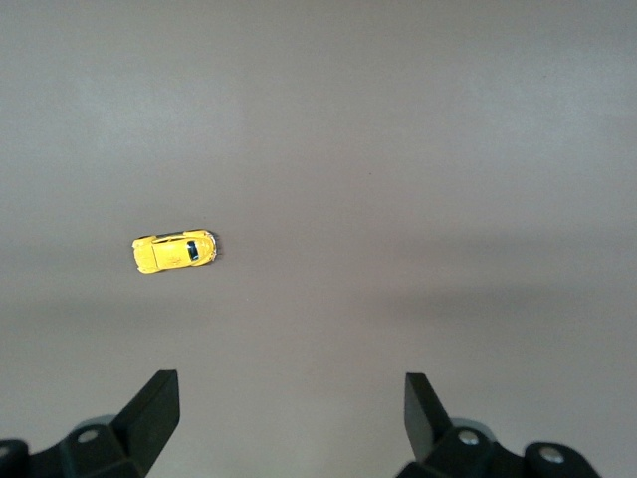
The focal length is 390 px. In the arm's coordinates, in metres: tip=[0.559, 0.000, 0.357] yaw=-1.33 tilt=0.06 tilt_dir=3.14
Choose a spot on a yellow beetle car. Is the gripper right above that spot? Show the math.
Yellow beetle car: at (191, 248)
Where the gripper would land: (314, 238)
Gap right in the image ≈ -0.156 m
Gap up in the image ≈ -0.006 m
Image right, in the arm's axes = (cos(yaw), sin(yaw)) = (cos(-1.33), sin(-1.33)) = (0.238, -0.971)
Image up, in the arm's axes = (-sin(yaw), cos(yaw)) = (0.971, 0.238)
Move = gap right × image right + gap up × image up = -0.156 × (0.238, -0.971) + (-0.006) × (0.971, 0.238) = (-0.043, 0.150) m
Target = tip + move = (0.559, 0.000) + (-0.043, 0.150) = (0.516, 0.150) m
Distance to move = √((-0.043)² + 0.150²) = 0.156 m
Lined up (within 0.02 m)? 0.156 ≥ 0.02, so no
